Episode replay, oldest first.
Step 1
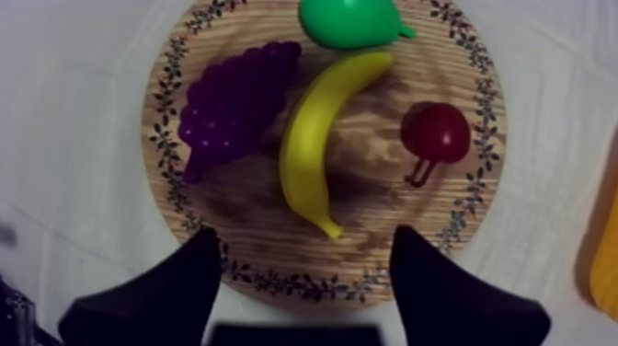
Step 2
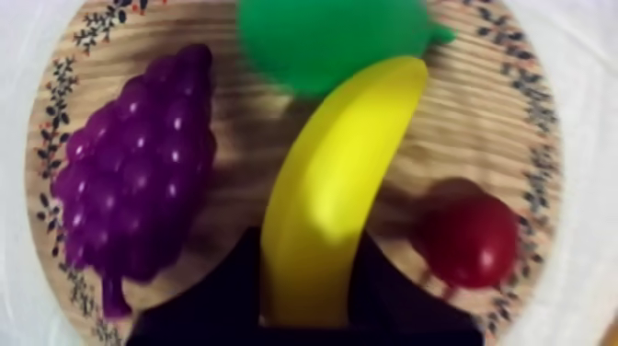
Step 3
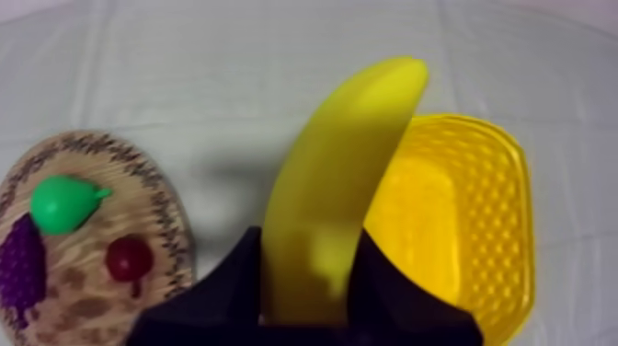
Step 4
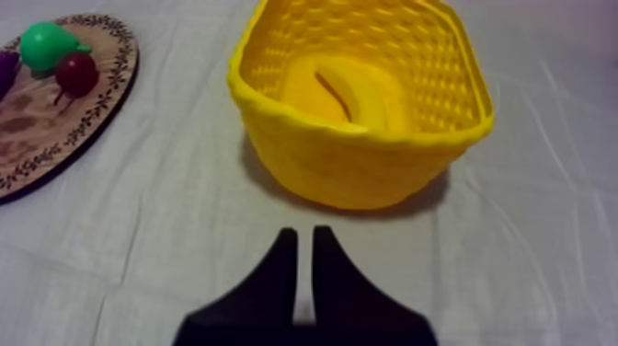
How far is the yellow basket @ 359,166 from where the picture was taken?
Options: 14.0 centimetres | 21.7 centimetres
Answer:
21.7 centimetres
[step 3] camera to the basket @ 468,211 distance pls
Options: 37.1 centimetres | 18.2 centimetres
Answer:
37.1 centimetres
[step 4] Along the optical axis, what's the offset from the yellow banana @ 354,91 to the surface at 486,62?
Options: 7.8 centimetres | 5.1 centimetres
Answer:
7.8 centimetres
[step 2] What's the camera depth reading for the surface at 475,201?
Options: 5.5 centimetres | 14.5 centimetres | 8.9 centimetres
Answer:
14.5 centimetres
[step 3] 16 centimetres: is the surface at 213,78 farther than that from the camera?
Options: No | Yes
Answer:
Yes
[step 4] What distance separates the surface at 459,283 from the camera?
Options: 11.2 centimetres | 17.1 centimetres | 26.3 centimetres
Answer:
26.3 centimetres
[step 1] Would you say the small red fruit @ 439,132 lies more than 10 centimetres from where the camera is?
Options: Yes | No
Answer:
Yes
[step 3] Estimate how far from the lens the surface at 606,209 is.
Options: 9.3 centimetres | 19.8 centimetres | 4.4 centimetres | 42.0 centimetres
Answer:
42.0 centimetres
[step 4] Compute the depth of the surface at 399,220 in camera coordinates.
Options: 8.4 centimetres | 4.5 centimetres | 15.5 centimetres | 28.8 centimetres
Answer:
28.8 centimetres
